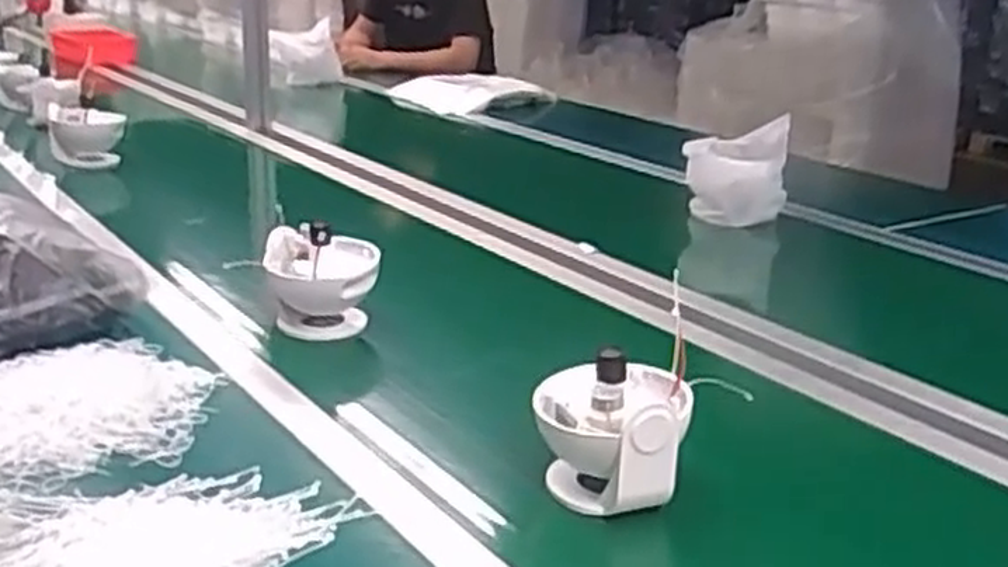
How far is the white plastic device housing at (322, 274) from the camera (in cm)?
112.6
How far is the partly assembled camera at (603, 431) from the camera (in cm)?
80.8
